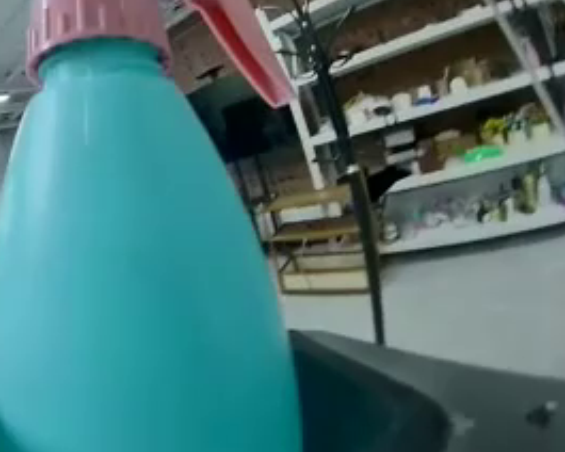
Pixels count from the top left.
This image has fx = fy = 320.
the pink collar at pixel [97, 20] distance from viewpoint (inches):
3
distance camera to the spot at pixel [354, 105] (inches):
103
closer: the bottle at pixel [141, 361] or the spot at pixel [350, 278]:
bottle at pixel [141, 361]
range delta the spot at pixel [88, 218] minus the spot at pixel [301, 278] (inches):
-105
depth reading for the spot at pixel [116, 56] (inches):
3
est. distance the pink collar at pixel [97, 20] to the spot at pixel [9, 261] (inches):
3
